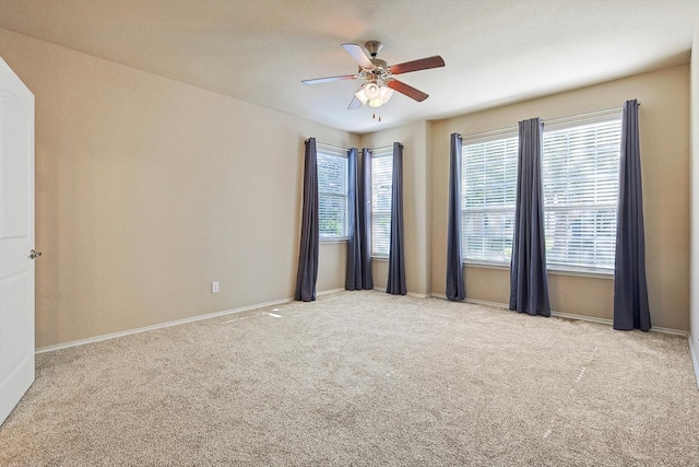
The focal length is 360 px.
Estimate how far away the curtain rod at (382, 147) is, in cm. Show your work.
Opposite edges: (372, 150), (392, 146)
Physical size ~ 33.6 cm
Apparent size = sqrt((392 - 372)**2 + (150 - 146)**2) = 20 px
Distance from the camera = focal length * physical size / apparent size = 360 * 33.6 / 20 = 604.8 cm
